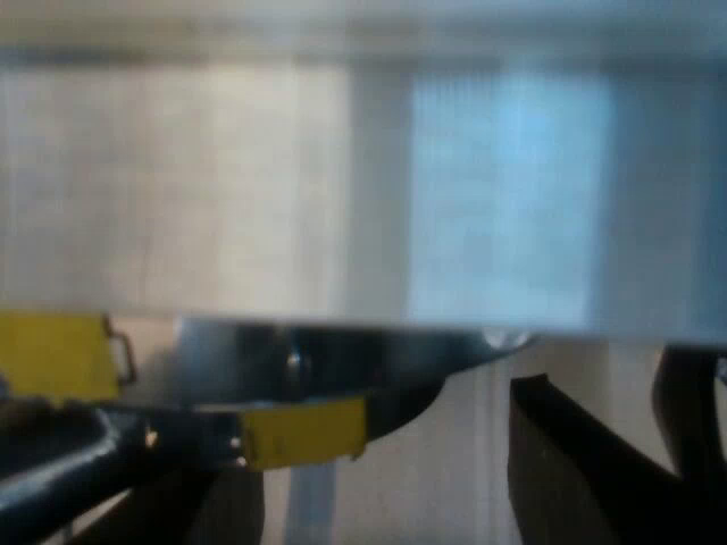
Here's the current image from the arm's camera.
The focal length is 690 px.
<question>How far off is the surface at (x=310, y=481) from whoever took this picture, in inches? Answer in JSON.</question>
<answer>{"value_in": 7.1}</answer>
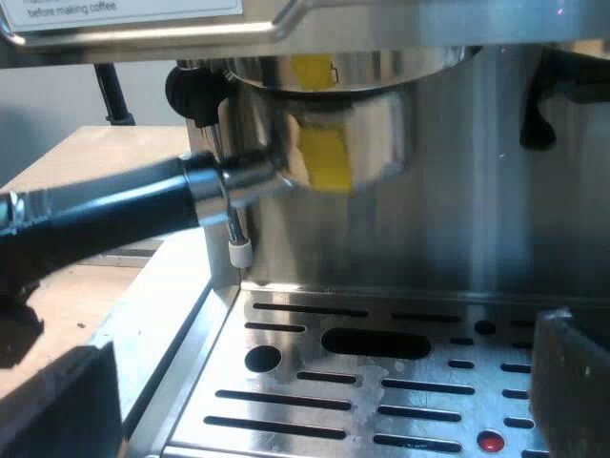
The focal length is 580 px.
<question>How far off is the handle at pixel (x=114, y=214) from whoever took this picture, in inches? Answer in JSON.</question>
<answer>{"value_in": 7.6}</answer>
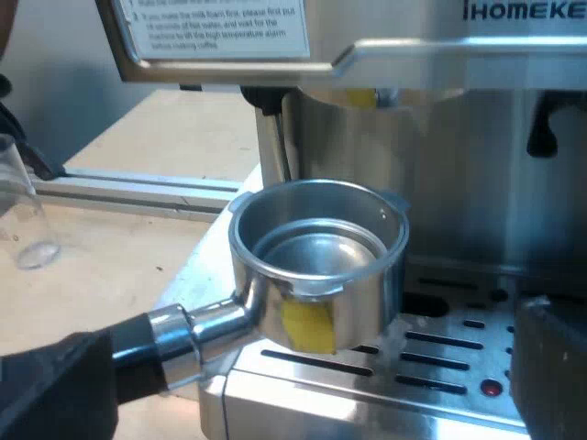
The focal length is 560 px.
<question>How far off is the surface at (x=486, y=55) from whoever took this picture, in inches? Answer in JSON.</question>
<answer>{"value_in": 6.9}</answer>
